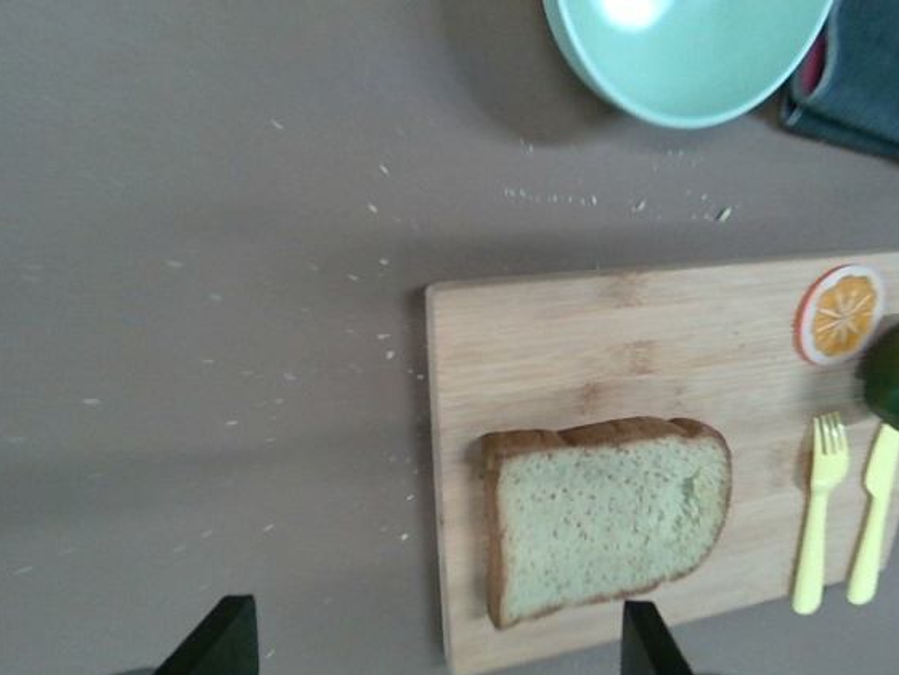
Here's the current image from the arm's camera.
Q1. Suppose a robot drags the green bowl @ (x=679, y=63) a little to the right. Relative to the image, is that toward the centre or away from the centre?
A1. Away from the centre

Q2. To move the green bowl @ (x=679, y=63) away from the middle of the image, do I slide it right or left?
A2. Right

